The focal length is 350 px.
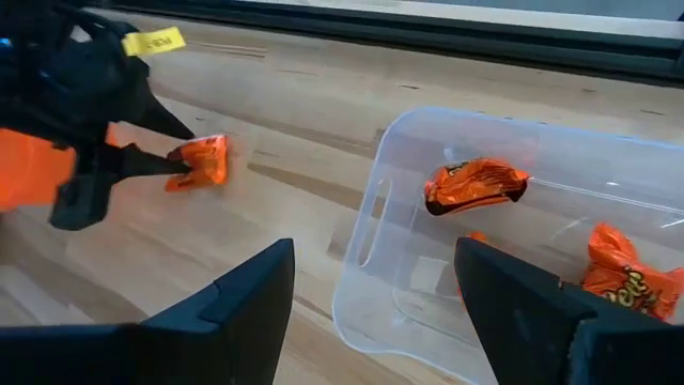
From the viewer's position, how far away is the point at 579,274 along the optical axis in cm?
21.8

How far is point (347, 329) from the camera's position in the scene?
0.272m

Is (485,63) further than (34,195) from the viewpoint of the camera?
No

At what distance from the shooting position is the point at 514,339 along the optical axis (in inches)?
3.01

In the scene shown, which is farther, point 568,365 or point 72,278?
point 72,278

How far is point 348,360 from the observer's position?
268 mm

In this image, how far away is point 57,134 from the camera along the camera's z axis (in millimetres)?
255

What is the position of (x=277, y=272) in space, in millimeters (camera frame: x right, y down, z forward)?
(-18, 19, 85)

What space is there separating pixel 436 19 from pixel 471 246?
232 mm

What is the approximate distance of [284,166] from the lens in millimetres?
321

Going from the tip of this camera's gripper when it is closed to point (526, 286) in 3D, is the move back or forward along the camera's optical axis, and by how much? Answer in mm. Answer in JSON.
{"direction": "back", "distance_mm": 36}

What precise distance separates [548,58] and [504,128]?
2.17 inches

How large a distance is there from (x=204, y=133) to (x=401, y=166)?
220mm

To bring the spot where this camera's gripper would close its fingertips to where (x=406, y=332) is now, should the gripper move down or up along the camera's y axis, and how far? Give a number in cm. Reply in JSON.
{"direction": "down", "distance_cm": 8.2}

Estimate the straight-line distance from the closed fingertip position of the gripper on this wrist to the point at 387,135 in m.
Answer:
0.102

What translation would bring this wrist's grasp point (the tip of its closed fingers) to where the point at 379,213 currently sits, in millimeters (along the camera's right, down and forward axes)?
(13, -3, 168)

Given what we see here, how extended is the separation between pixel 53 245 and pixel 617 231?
586mm

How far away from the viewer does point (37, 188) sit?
1.158ft

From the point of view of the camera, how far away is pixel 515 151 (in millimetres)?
245

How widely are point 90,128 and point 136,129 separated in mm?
169

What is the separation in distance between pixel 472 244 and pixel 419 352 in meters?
0.180

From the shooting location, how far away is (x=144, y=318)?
359 millimetres

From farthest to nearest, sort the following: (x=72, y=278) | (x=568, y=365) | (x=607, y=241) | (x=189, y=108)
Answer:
(x=72, y=278) → (x=189, y=108) → (x=607, y=241) → (x=568, y=365)

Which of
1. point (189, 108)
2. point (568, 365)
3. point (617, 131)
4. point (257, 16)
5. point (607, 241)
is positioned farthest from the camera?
point (189, 108)

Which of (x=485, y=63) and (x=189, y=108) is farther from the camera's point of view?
(x=189, y=108)

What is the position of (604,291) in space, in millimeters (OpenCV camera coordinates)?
(145, 55, 197)

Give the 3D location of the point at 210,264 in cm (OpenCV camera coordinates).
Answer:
(-13.6, 6.8, 33.7)
